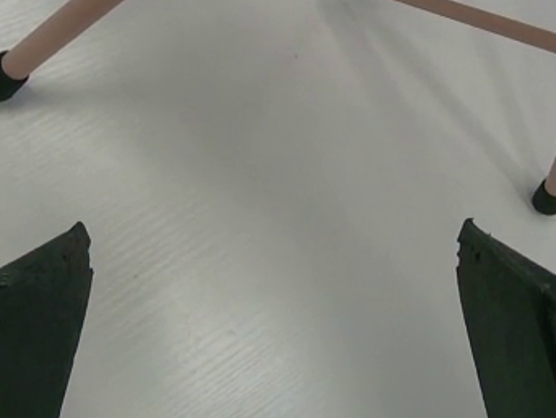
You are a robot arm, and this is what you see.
Say the depth of point (101, 54). (in mm) Leave out the unit.
337
70 mm: is point (530, 300) farther than that from the camera? Write 1 for yes and 0 for no.
1
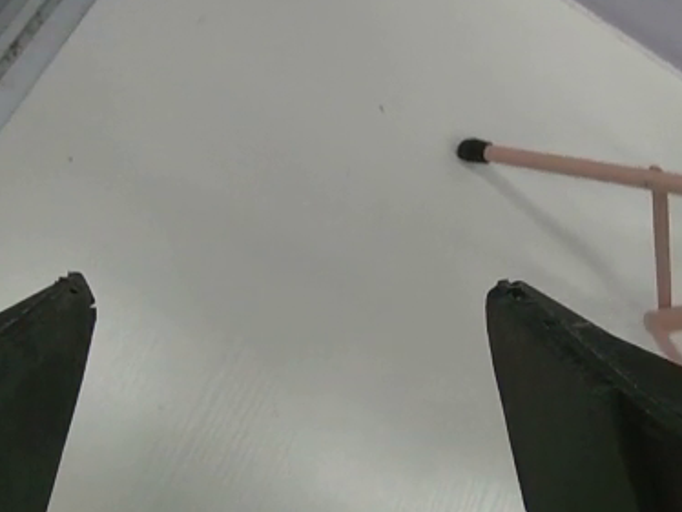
Say the depth of point (141, 245). (in mm) Leave out the unit.
475
200 mm: is point (73, 427) farther than that from the camera? Write 1 for yes and 0 for no.
1
